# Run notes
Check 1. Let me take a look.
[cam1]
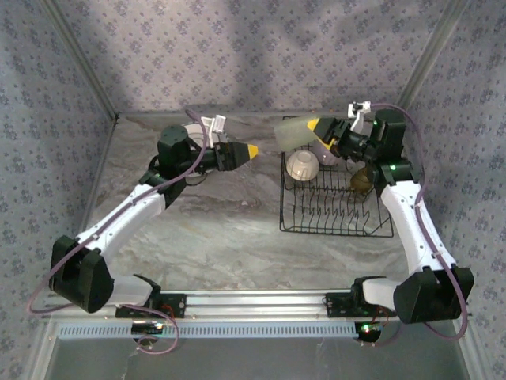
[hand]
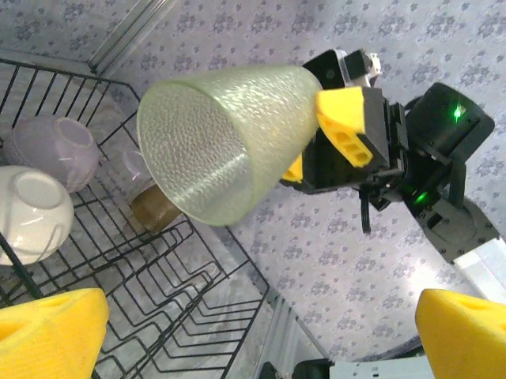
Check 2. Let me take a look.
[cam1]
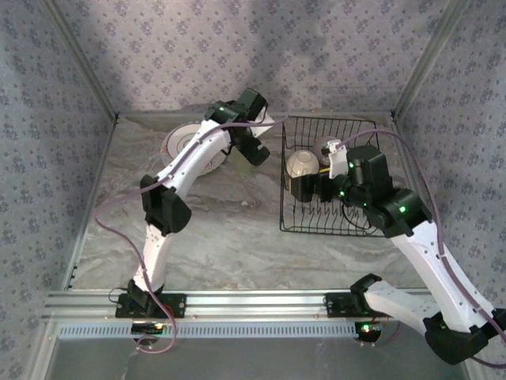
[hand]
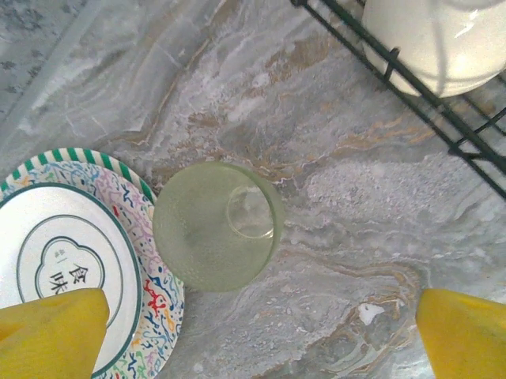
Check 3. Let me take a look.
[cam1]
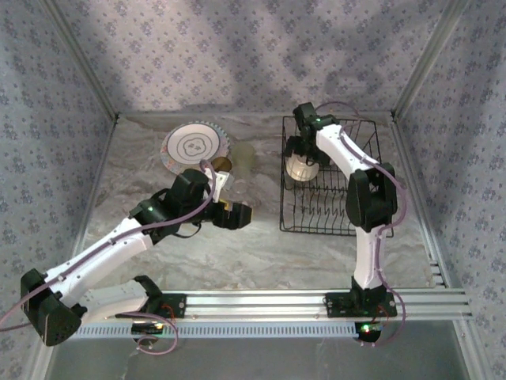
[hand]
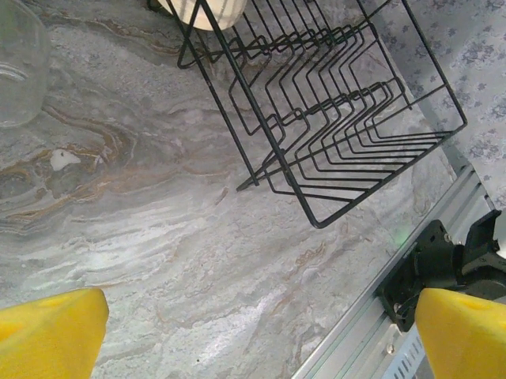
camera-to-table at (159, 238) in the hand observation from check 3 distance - 286 millimetres.
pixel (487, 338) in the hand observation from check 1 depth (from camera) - 65 millimetres.
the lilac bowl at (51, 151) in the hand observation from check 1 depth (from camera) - 386 millimetres.
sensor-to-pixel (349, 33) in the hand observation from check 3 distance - 470 millimetres.
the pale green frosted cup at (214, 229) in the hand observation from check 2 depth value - 189 millimetres.
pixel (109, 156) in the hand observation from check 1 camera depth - 585 millimetres.
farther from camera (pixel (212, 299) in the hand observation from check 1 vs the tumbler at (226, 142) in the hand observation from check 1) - Pixel (212, 299) in the hand observation from check 1.
